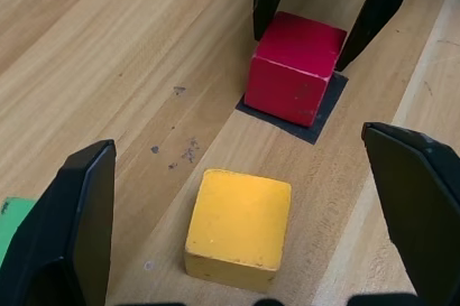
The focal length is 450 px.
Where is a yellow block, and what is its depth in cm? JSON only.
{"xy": [239, 229], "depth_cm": 17.9}
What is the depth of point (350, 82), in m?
0.27
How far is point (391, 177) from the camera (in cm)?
10.9
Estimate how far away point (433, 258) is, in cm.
8.9
